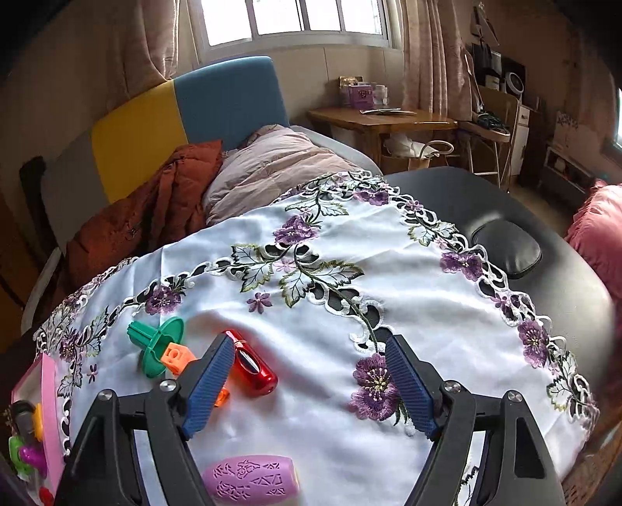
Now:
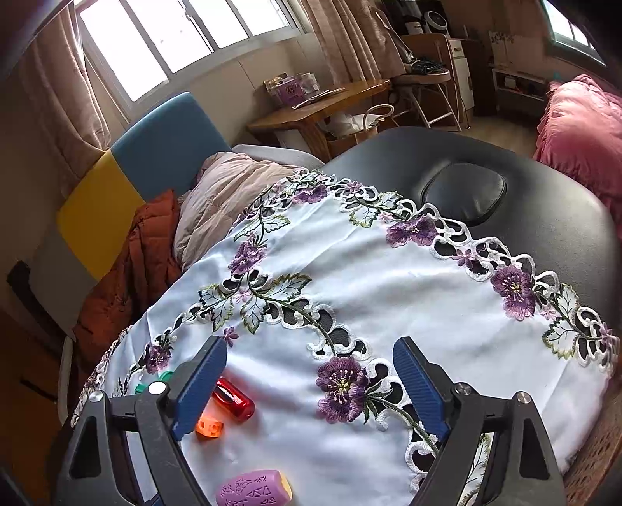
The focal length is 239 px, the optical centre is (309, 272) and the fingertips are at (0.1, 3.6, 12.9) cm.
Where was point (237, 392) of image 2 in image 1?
[262, 364]
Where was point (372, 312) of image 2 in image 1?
[418, 322]
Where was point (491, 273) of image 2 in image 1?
[519, 322]
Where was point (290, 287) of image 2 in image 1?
[341, 274]
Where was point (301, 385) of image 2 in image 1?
[335, 373]
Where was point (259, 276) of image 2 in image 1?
[308, 253]
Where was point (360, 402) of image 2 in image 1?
[394, 403]
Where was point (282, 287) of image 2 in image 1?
[331, 271]
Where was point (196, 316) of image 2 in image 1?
[224, 269]
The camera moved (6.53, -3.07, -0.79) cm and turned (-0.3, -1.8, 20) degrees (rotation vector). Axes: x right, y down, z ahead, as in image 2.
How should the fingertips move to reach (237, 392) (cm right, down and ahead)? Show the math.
In image 1: (262, 364)
Lens distortion: too large to triangulate
Depth by eye ≈ 20.2 cm
Right of the camera ≈ -7.0 cm
Down from the camera ≈ 11.6 cm
Offset = (right, down, depth) − fingertips = (-7.0, 11.6, 20.2) − (0.1, 3.6, 12.9) = (-7.1, 8.0, 7.3) cm
Between the fingers? no
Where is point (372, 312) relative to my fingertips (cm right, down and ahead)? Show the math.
In image 1: (418, 322)
Lens distortion: too large to triangulate
Depth by eye ≈ 22.0 cm
Right of the camera ≈ 6.0 cm
Down from the camera ≈ 3.8 cm
Offset = (right, down, depth) − fingertips = (6.0, 3.8, 22.0) − (0.1, 3.6, 12.9) = (5.9, 0.2, 9.1) cm
Between the fingers? no
